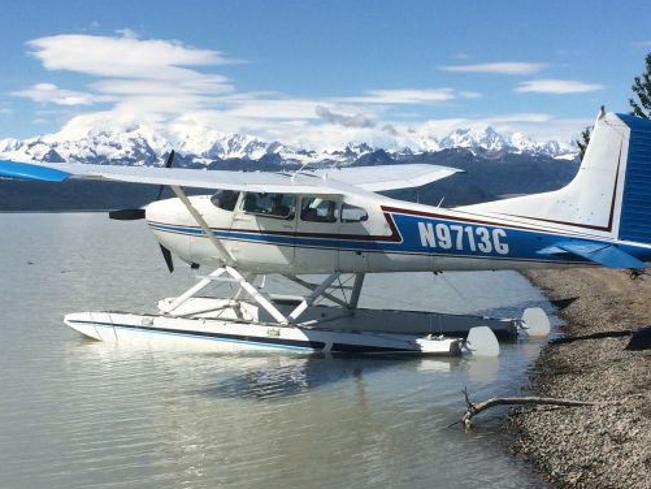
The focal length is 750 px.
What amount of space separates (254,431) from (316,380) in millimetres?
2860

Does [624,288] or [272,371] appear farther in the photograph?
[624,288]

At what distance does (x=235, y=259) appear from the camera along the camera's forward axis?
14.6 meters

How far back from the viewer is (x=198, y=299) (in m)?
16.5

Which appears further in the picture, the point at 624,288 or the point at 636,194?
the point at 624,288

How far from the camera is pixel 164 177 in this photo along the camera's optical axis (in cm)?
1285

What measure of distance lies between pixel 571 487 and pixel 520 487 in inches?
19.1

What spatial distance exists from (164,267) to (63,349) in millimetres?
18814

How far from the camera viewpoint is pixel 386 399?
36.4 ft

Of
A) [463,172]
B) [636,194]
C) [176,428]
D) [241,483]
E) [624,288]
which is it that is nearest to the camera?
[241,483]

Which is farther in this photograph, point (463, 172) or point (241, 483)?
point (463, 172)

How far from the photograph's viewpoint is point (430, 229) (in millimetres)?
13364

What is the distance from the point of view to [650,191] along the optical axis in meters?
12.8

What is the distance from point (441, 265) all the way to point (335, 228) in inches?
80.9

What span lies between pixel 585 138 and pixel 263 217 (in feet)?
146

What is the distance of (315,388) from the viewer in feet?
39.1

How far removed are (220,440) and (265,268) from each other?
5538 mm

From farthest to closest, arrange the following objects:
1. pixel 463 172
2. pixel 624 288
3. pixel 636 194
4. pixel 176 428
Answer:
pixel 624 288 > pixel 463 172 > pixel 636 194 > pixel 176 428

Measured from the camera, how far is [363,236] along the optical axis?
1375 cm

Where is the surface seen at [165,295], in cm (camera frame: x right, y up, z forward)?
(-507, -163, 2359)

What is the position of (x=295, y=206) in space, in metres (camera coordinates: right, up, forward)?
(-0.56, 0.72, 14.04)

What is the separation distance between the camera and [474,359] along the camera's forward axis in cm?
1353

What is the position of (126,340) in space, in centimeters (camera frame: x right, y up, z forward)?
(-404, -194, 1510)
